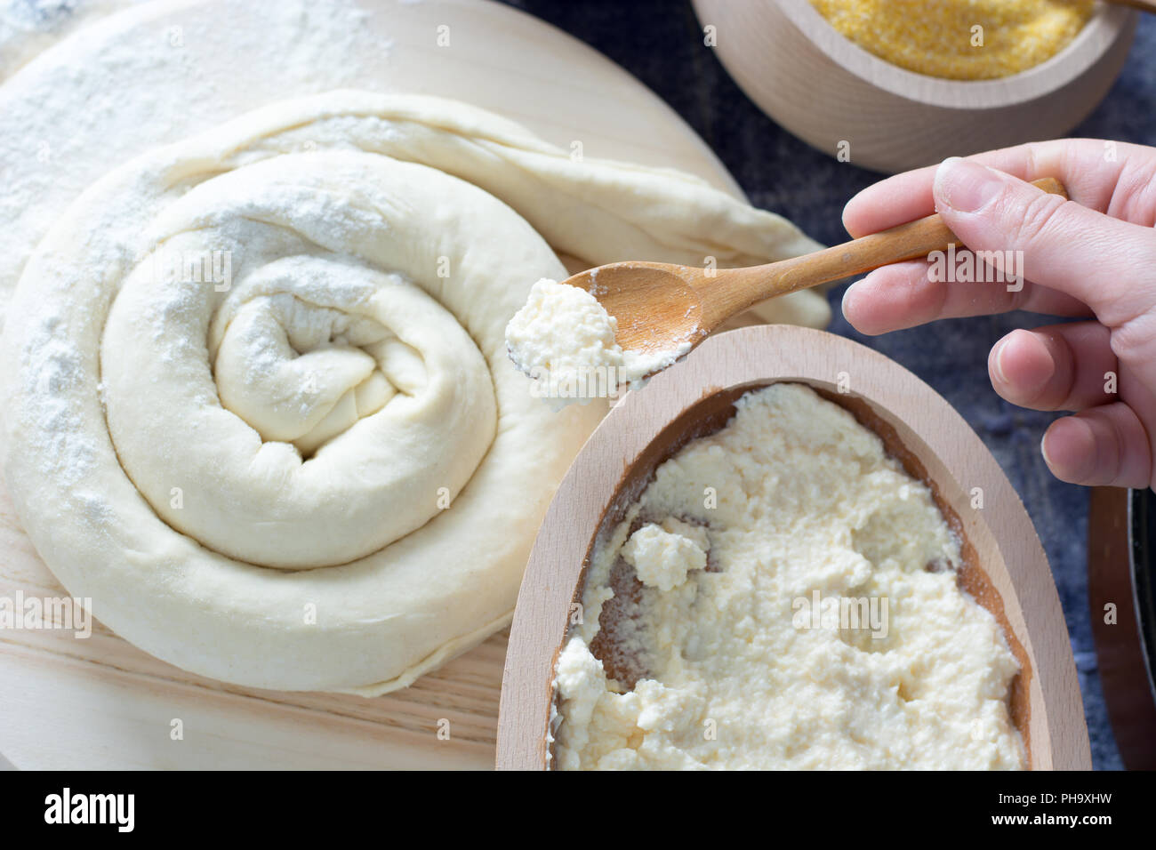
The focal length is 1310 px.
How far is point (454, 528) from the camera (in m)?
0.343
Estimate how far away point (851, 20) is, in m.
0.388
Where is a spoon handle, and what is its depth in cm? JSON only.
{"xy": [870, 251], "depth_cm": 32.7}
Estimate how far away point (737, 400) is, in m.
0.347
